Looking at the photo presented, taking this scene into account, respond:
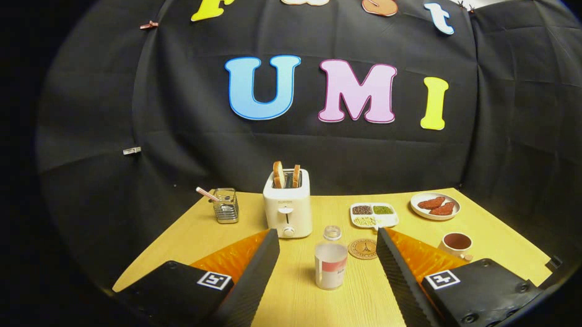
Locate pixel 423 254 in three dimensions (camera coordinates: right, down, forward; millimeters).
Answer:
(71, 63, 87)

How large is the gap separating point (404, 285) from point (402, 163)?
0.923 m

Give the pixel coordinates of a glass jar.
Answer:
(226, 204)

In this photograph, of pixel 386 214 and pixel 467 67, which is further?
pixel 467 67

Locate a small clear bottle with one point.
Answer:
(331, 261)

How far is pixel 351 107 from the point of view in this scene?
0.785 m

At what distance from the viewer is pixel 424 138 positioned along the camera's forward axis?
2.696ft

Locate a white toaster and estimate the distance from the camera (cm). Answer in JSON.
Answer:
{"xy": [288, 208], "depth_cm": 49.5}

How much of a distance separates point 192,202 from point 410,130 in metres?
1.126

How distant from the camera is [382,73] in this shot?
73.5 cm

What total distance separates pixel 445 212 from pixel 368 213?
279mm

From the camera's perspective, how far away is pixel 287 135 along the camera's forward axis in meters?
0.822

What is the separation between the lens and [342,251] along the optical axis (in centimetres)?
30.3

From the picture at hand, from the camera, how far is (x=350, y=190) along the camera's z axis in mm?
896

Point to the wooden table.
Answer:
(327, 313)

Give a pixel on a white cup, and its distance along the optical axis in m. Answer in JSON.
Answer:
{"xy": [456, 243], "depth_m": 0.318}

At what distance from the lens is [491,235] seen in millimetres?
356

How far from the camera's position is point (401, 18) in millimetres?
629

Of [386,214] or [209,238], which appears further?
[386,214]

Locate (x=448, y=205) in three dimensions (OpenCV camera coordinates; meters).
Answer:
(0.556, 0.193, 0.558)

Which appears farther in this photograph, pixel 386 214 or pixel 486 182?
pixel 486 182

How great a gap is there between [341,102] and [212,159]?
0.620m

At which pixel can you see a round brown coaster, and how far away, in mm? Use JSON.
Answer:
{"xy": [363, 248], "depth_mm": 460}
